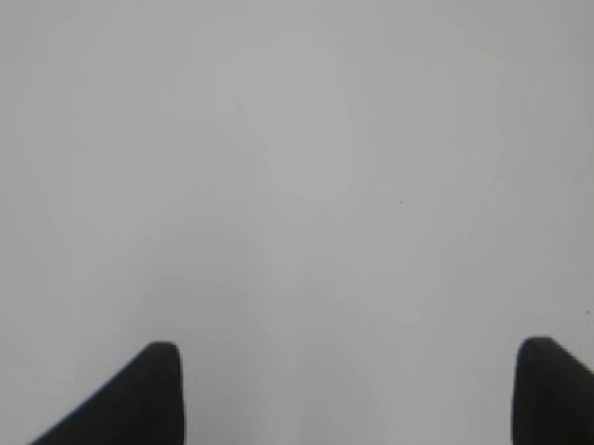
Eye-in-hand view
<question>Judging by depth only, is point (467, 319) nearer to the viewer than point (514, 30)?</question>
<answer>yes</answer>
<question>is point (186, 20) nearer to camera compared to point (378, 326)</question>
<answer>no</answer>
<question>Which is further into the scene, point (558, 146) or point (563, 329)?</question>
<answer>point (558, 146)</answer>
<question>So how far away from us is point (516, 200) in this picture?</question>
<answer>about 40.7 centimeters</answer>
